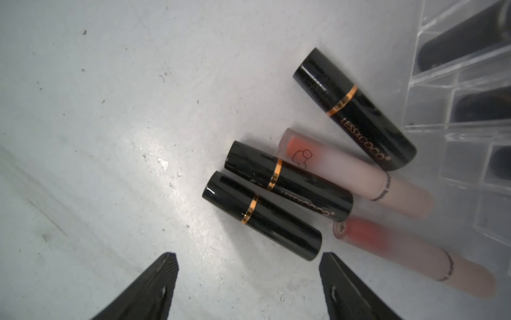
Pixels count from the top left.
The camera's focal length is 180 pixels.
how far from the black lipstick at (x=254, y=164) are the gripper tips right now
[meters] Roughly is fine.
About 0.05 m.

